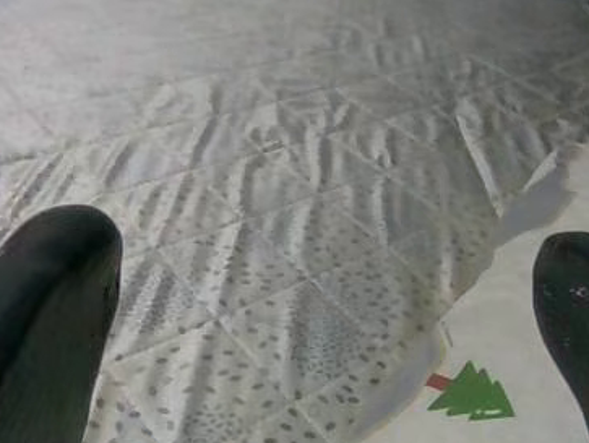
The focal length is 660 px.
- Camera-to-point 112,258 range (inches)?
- 3.9 inches
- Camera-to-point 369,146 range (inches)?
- 31.6 inches
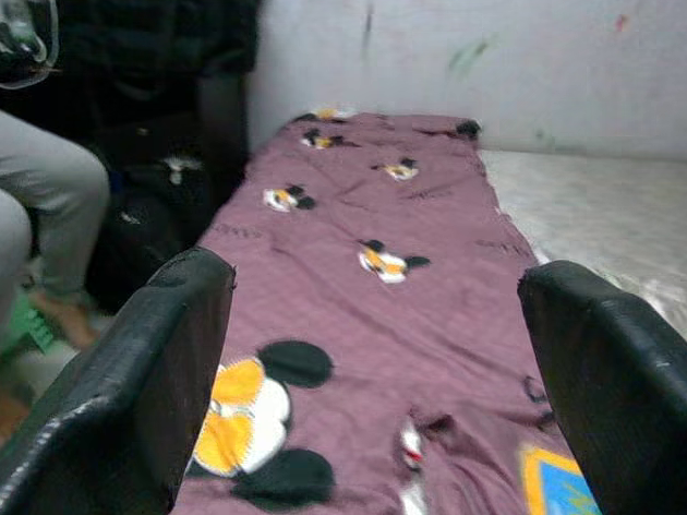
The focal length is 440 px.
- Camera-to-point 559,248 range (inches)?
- 35.5 inches
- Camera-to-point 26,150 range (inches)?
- 34.3 inches
